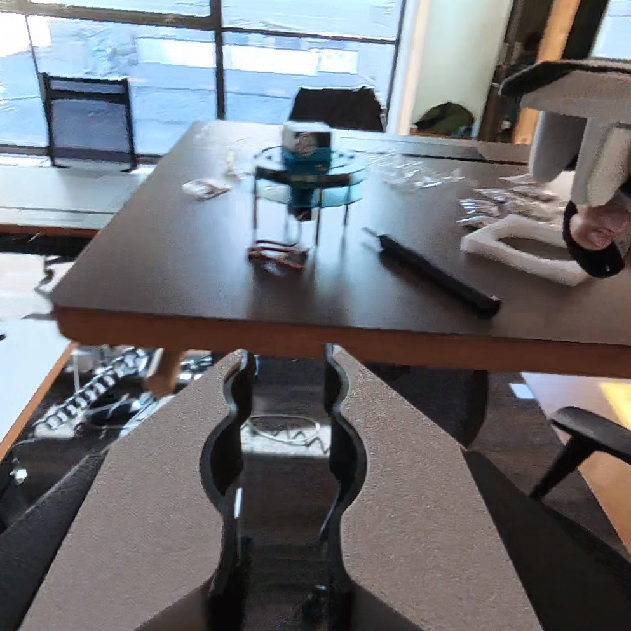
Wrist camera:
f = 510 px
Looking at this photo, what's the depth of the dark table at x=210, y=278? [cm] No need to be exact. 45 centimeters
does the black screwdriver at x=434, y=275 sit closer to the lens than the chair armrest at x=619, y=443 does yes
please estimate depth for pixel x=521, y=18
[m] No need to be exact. 3.17 meters
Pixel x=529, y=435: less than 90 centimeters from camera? no
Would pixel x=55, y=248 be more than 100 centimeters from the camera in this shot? yes
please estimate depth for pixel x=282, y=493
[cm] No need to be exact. 170 centimeters
